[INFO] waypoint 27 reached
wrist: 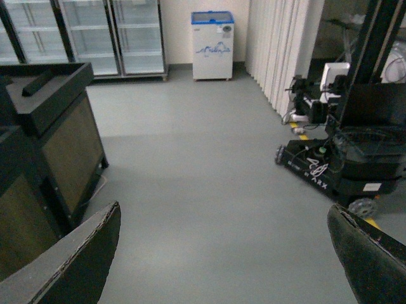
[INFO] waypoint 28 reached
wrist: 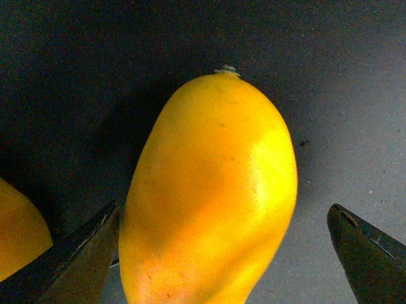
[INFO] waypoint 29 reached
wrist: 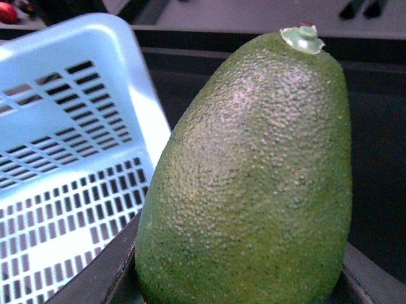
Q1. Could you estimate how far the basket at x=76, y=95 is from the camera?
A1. 26.3 centimetres

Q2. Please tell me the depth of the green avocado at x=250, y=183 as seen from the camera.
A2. 5.7 centimetres

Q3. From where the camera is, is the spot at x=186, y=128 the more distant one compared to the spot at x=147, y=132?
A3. no

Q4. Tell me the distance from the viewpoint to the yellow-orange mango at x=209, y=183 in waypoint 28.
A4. 7.7 centimetres

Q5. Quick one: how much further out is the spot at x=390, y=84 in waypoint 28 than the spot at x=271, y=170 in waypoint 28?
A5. 3.5 centimetres

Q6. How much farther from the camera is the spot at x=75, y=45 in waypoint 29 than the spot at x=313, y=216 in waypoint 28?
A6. 9.0 centimetres

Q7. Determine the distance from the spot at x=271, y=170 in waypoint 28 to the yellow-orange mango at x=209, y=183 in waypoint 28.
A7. 1.9 centimetres

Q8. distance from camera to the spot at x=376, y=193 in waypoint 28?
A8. 12.2 centimetres

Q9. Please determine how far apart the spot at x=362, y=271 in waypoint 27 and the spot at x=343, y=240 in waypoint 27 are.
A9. 1.1 centimetres

